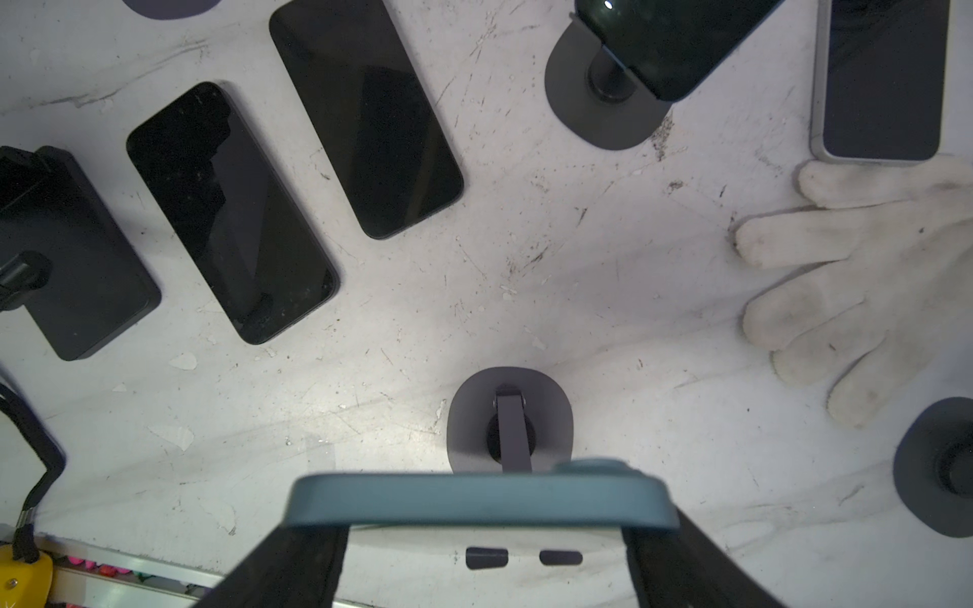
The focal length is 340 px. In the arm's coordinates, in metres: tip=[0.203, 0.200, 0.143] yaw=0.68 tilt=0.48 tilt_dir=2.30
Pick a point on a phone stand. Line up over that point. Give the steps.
Phone stand: at (508, 421)
Where the gripper would land: (487, 382)
Gap right in the picture ≈ 0.012 m
Gap up in the picture ≈ -0.015 m
Picture right, in the arm's axes = (cos(yaw), sin(yaw)) = (cos(0.68), sin(0.68)) = (0.778, 0.629)
Picture up, in the arm's axes = (-sin(yaw), cos(yaw)) = (-0.629, 0.778)
Move = gap right · picture right + gap up · picture up = 0.012 · (0.778, 0.629) + (-0.015) · (-0.629, 0.778) = (0.019, -0.004) m
New position = tip + move = (0.203, 0.200) + (0.019, -0.004) = (0.222, 0.196) m
Distance to move = √(0.019² + (-0.004)²) = 0.019 m
Lined up already (within 0.02 m)? 0.019 < 0.02, so yes
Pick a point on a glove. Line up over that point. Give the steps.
Glove: at (852, 285)
Where the gripper would land: (487, 382)
Gap right in the picture ≈ 0.235 m
Gap up in the picture ≈ 0.060 m
Picture right, in the arm's axes = (cos(yaw), sin(yaw)) = (cos(0.68), sin(0.68)) = (0.778, 0.629)
Picture up, in the arm's axes = (-sin(yaw), cos(yaw)) = (-0.629, 0.778)
Move = gap right · picture right + gap up · picture up = 0.235 · (0.778, 0.629) + 0.060 · (-0.629, 0.778) = (0.145, 0.194) m
New position = tip + move = (0.203, 0.200) + (0.145, 0.194) = (0.348, 0.394) m
Distance to move = √(0.145² + 0.194²) = 0.242 m
Lined up already (within 0.02 m)? 0.242 ≥ 0.02, so no
